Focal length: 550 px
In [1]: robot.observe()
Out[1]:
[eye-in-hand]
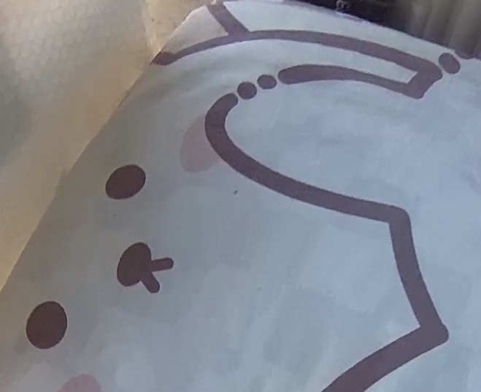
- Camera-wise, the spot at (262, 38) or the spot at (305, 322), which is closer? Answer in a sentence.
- In the depth comparison of the spot at (262, 38) and the spot at (305, 322), the closer one is the spot at (305, 322).
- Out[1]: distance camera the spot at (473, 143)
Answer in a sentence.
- The picture puts the spot at (473, 143) at a depth of 297 mm.
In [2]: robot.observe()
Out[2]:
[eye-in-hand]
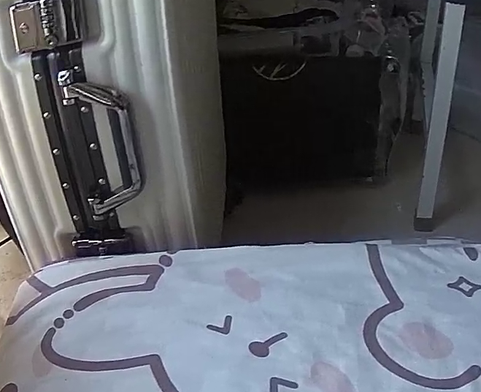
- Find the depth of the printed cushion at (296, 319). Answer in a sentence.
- The range from the camera to the printed cushion at (296, 319) is 485 mm.
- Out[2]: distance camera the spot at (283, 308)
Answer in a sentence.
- The distance between the lens and the spot at (283, 308) is 495 mm.
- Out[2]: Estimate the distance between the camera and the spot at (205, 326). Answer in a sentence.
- The estimated depth of the spot at (205, 326) from the camera is 489 mm.
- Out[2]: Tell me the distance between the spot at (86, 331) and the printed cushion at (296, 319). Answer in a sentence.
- The real-world distance between the spot at (86, 331) and the printed cushion at (296, 319) is approximately 204 mm.
